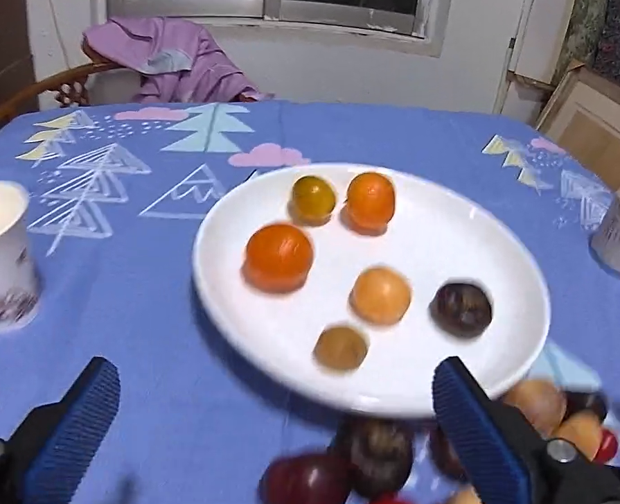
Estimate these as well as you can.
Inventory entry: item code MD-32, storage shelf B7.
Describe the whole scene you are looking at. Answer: I am looking over a table with a blue patterned cloth, where a white plate holds six round, fruit-like items in orange, brownish and dark colors. More round items are gathered on the table in front of the plate, near my gripper's two fingers. Behind the table are a purple cloth draped over a chair and a window in a pale wall.
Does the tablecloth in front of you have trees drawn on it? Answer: Yes, there are simple tree shapes printed on the tablecloth.
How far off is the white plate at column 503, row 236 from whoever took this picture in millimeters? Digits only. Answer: 341
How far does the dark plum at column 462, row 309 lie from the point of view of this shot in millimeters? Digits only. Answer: 271
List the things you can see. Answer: I can see a white plate holding orange, brownish-green and dark round fruits, more round fruits on the patterned tablecloth, a white cup at the left edge, part of another container at the right edge, a chair with a purple cloth, and a window.
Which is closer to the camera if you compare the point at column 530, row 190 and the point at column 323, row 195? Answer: point at column 323, row 195
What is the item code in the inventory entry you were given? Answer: The item code is MD-32.
